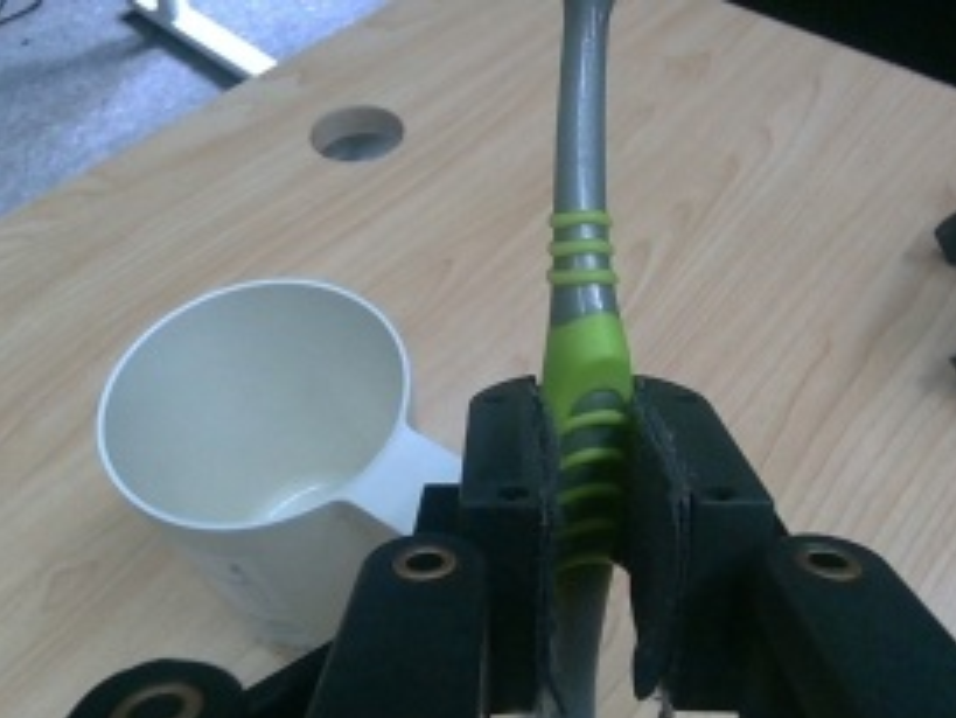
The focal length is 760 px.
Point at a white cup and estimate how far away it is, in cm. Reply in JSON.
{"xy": [246, 422], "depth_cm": 23.1}
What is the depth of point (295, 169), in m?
0.38
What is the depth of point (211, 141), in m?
0.40
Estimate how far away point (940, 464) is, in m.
0.29
